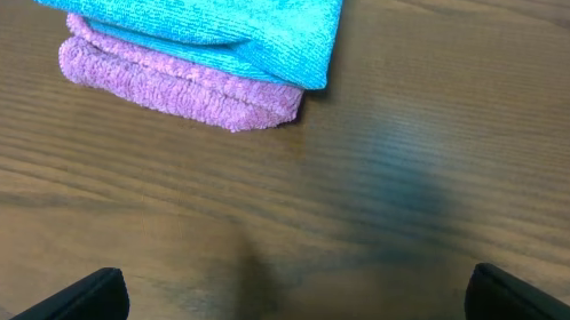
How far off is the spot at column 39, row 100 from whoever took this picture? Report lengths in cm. I'd estimate 23.9 centimeters.
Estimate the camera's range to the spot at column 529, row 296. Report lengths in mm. 73 millimeters from the camera.
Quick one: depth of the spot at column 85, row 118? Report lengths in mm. Around 231 millimeters.
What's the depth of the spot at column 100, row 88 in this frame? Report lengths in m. Estimated at 0.241 meters.
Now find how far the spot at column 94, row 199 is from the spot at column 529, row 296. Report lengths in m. Just about 0.202 meters.
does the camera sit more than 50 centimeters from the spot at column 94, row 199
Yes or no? No
